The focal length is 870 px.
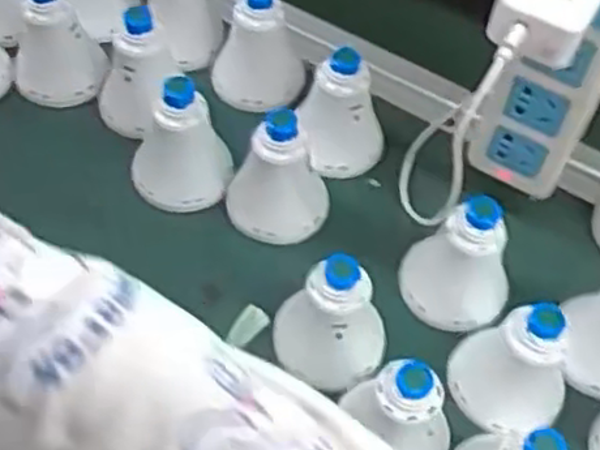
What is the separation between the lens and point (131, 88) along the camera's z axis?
0.579 m

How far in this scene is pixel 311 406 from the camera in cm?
30.8

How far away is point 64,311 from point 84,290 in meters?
0.010

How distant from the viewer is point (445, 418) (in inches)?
19.35

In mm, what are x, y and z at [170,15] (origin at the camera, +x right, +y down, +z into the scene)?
(-91, -148, 612)

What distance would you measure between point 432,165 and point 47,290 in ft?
1.252

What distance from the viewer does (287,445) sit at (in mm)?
283

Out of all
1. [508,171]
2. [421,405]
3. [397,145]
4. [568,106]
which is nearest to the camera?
[421,405]

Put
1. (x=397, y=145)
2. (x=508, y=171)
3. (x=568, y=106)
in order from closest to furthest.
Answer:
(x=568, y=106)
(x=508, y=171)
(x=397, y=145)

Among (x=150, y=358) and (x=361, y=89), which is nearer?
(x=150, y=358)

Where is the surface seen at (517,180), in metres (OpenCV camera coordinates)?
(0.136, -0.028, 0.550)

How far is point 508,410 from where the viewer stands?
49.3 cm

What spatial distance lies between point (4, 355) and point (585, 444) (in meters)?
0.352

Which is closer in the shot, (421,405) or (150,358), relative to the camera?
(150,358)

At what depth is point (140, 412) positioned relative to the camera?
274 millimetres

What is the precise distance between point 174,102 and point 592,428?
307mm

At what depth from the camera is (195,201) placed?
568 mm

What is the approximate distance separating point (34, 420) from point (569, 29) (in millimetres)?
280

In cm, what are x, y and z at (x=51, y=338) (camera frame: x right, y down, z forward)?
(-7.7, 3.5, 27.0)

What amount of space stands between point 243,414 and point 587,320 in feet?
0.944

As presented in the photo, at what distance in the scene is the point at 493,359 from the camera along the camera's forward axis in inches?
20.27

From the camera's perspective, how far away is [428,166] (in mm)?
612
